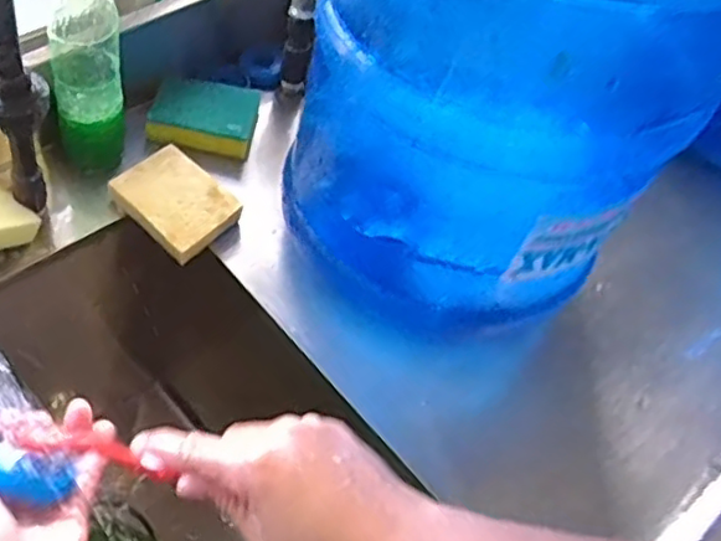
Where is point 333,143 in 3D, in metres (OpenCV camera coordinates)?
(-0.022, -0.091, 0.530)

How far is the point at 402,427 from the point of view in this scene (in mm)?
583

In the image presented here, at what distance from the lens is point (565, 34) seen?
38.3 centimetres

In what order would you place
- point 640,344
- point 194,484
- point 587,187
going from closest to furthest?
point 194,484 < point 587,187 < point 640,344

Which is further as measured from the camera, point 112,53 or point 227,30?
point 227,30

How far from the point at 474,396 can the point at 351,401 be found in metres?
0.099

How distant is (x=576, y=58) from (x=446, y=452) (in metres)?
0.308

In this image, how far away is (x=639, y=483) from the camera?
61.1 centimetres

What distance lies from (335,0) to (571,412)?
36.5cm

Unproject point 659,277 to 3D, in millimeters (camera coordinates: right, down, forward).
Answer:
(246, 2, 725)

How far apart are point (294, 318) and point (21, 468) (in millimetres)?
287

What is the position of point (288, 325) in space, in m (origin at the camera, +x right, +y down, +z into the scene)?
(-0.062, 0.044, 0.611)

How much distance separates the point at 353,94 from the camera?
48.5 centimetres

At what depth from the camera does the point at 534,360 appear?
64.9cm

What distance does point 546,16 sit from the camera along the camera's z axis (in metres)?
0.377

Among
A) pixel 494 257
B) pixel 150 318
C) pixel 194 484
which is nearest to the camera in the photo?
pixel 194 484

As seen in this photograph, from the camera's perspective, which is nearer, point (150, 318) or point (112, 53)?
point (112, 53)

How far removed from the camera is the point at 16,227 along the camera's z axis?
22.14 inches

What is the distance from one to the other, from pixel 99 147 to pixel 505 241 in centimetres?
35.9

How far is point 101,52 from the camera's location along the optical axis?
0.569 metres

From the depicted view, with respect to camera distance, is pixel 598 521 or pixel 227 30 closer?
pixel 598 521

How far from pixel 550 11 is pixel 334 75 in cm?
15.7

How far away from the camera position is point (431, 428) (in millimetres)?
592
